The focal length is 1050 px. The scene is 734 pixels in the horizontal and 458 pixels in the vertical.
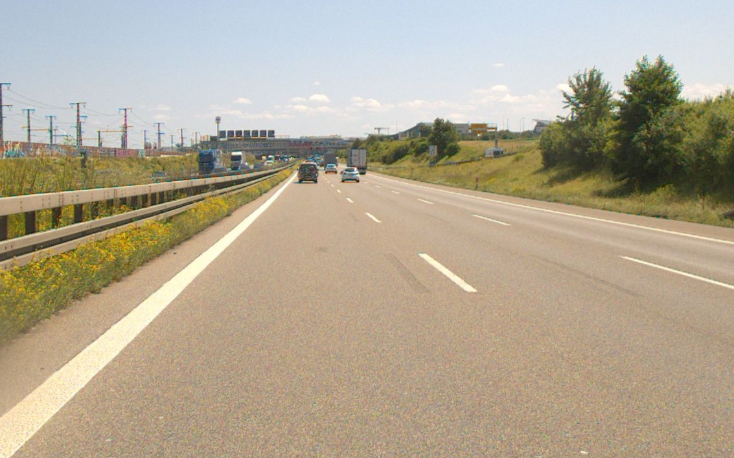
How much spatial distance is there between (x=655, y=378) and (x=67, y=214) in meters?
10.7

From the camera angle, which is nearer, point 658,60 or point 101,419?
point 101,419

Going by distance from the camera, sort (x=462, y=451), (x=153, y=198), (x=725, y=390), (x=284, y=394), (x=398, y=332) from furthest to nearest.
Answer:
(x=153, y=198)
(x=398, y=332)
(x=725, y=390)
(x=284, y=394)
(x=462, y=451)

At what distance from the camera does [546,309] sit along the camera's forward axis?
11651mm

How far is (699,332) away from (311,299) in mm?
4321

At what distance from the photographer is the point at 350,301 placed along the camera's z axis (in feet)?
39.4

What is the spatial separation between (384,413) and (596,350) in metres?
3.10

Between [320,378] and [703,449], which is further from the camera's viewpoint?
[320,378]

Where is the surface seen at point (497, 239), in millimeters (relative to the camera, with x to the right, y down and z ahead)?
(2862, 211, 23186)

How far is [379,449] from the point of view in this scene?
593 cm

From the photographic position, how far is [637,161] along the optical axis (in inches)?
2437

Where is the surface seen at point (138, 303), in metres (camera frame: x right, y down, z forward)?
(-2.55, 0.79, 11.66)

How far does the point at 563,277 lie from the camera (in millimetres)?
15139

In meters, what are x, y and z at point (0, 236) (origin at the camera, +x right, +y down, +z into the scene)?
(-4.18, 0.08, 11.85)

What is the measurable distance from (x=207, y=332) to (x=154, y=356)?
1.27m

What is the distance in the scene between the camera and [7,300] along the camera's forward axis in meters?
9.12

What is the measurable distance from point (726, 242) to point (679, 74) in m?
44.2

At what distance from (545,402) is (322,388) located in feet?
5.00

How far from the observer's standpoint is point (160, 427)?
20.3ft

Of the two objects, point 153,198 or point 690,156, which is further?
point 690,156

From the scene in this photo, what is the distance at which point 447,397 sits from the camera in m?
7.13

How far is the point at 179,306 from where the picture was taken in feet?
37.5

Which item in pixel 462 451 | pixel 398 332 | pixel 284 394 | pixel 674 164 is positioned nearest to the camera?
pixel 462 451
